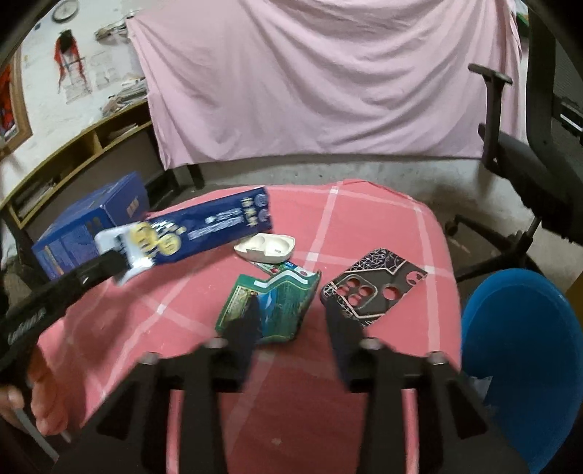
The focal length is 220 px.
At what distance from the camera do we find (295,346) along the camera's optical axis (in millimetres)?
128

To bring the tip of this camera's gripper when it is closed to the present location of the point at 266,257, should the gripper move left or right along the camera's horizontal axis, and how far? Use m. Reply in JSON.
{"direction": "left", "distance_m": 0.021}

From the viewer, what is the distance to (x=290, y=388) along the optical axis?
0.349ft

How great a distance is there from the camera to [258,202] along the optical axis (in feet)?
0.669

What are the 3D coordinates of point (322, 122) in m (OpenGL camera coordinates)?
(0.142, 0.519, -0.857)

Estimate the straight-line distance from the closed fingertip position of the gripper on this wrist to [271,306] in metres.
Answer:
0.020

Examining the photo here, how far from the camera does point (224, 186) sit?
133.5 centimetres

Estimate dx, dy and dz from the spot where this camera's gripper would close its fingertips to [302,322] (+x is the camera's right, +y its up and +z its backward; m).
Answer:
(0.008, -0.015, -0.011)

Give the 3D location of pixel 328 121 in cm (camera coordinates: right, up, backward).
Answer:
(16.6, 51.9, -84.5)

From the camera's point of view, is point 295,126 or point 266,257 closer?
point 266,257

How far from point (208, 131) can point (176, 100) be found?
0.260 metres

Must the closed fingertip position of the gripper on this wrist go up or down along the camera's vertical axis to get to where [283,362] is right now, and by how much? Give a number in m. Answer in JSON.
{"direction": "down", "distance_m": 0.034}

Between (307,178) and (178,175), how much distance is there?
0.936 m

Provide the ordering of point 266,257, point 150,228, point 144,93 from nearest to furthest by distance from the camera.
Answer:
point 150,228
point 266,257
point 144,93

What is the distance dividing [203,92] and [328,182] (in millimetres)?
794

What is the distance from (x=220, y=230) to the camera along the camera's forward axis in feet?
0.605

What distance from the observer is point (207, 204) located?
177mm

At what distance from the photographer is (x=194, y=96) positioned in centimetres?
88.6

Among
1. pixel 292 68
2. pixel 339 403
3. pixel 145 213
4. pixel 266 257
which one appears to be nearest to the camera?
pixel 339 403

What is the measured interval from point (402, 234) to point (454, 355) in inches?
4.81

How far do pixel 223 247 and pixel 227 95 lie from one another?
3.240ft

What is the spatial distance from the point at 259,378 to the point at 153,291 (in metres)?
0.132

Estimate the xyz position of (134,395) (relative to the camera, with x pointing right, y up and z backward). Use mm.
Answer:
(-49, -48, -45)

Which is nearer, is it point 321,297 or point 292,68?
point 321,297

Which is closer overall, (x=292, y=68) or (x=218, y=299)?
(x=218, y=299)

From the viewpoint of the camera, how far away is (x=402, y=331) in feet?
0.403

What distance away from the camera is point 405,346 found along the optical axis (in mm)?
114
